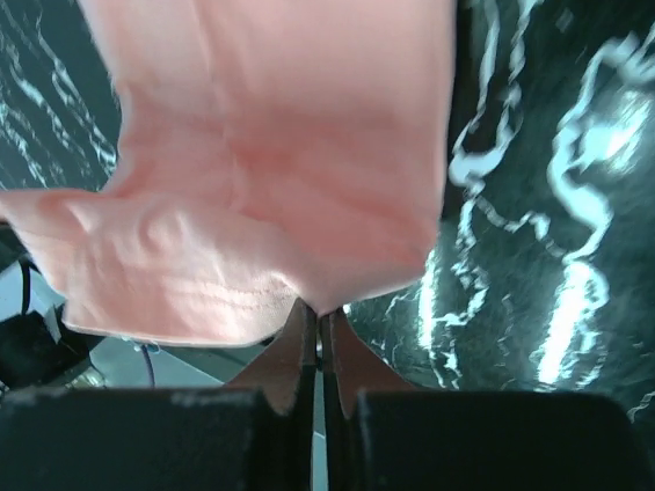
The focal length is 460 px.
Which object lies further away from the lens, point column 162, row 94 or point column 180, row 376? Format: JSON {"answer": "point column 180, row 376"}
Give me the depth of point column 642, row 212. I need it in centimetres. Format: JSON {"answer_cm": 16.7}
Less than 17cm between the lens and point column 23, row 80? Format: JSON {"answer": false}
